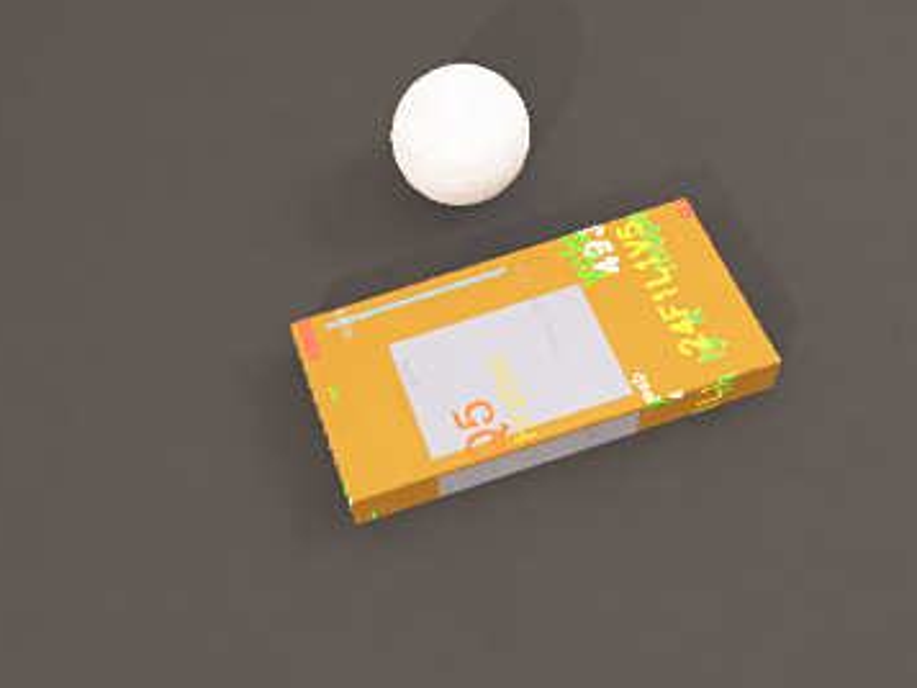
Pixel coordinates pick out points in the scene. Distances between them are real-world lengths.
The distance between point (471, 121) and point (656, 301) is 10 centimetres.
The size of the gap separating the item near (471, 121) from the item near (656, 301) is 3 centimetres.
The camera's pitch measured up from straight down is 32 deg.
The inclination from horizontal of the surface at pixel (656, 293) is 0 deg.
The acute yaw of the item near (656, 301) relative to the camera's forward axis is 75 deg.
